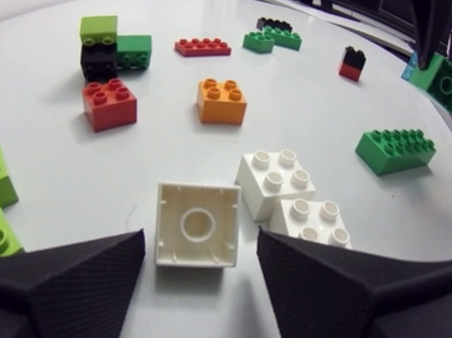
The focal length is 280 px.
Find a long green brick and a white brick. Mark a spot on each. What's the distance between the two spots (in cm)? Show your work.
Long green brick: pixel (395, 149), depth ≈ 18.1 cm
White brick: pixel (196, 224), depth ≈ 10.5 cm
Difference in the image plane ≈ 15.9 cm
Depth difference = 18.1 - 10.5 = 7.6 cm
Distance = √(difference in the image plane² + depth difference²) = √(15.9² + 7.6²) = 17.6 cm
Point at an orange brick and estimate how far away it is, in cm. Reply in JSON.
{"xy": [222, 99], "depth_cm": 19.4}
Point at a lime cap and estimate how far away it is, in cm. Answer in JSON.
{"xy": [99, 27], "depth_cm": 20.0}
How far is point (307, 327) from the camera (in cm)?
6.1
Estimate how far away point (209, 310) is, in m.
0.102
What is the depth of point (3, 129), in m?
0.170
